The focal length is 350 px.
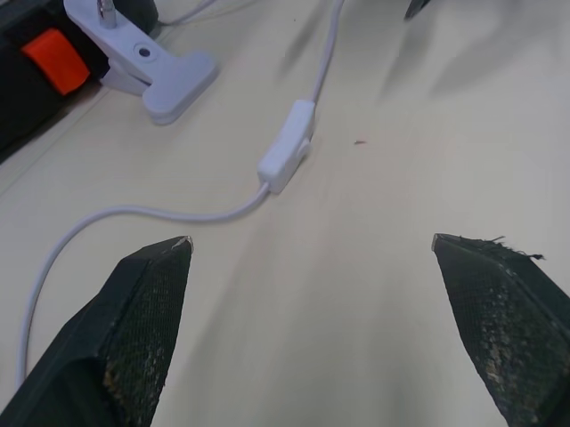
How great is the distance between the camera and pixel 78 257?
21.6 centimetres

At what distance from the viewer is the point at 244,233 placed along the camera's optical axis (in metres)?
0.20

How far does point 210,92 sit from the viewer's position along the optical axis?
0.28 meters

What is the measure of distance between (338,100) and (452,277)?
18.2 cm

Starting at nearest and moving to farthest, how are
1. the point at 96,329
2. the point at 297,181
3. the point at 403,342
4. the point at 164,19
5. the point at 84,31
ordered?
the point at 96,329
the point at 403,342
the point at 297,181
the point at 84,31
the point at 164,19

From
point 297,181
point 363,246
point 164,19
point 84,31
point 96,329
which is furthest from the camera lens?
point 164,19

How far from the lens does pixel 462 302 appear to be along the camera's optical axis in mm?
86

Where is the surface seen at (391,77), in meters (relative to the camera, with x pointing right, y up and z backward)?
(0.076, 0.098, -0.248)

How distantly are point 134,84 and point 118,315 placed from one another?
0.888ft

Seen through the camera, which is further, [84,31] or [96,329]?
[84,31]

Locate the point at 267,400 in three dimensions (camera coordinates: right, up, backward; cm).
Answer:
(-0.8, -8.2, -15.3)

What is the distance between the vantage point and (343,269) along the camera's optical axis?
7.06 inches

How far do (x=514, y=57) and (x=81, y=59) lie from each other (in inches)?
12.74

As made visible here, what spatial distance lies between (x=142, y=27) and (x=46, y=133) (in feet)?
0.42

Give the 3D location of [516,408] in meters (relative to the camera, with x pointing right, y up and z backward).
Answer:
(0.045, -0.038, -0.068)

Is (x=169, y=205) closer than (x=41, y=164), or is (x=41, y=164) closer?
(x=169, y=205)

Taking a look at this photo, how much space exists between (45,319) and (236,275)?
0.373 feet

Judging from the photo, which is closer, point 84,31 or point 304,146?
point 304,146

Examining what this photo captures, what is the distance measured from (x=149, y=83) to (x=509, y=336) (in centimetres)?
28.3

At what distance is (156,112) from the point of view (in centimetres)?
26.0

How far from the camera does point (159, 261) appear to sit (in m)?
0.08

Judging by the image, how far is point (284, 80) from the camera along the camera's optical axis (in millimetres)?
269

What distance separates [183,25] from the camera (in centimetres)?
34.2
